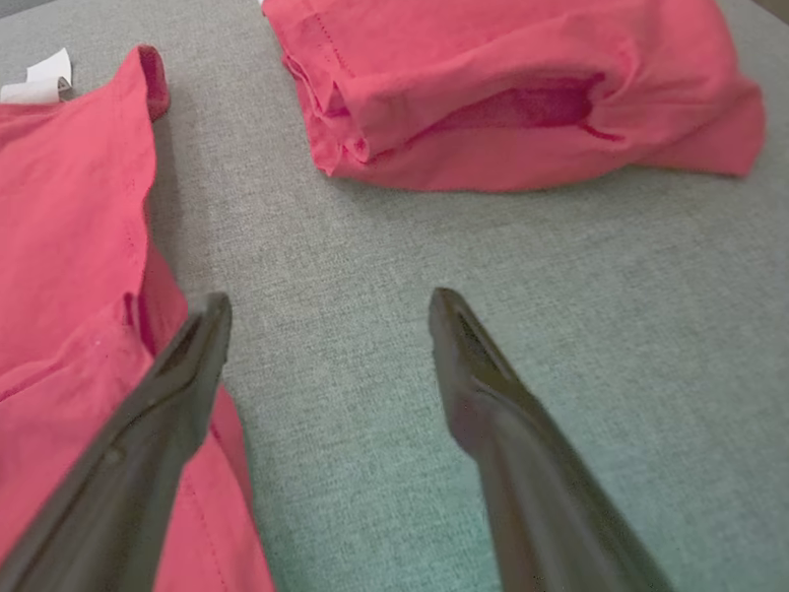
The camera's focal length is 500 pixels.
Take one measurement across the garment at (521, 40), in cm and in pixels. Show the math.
True size ≈ 16.5 cm
Edge pixels: (284, 57), (726, 26)
Apparent size = √((726 - 284)² + (57 - 26)²) = 443 px
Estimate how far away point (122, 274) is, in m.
0.17
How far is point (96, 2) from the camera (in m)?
0.32
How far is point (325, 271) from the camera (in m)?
0.17
